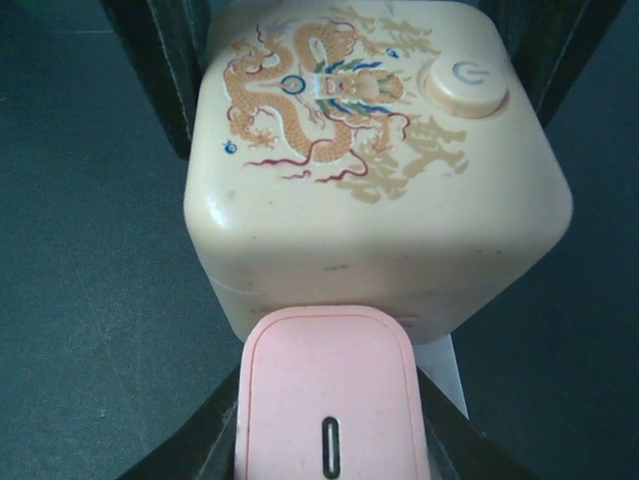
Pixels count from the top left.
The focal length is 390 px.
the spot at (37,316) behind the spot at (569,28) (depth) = 78 mm
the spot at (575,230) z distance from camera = 165 mm
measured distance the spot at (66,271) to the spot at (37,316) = 18 mm
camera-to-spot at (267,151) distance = 52 mm
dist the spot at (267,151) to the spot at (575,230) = 163 mm
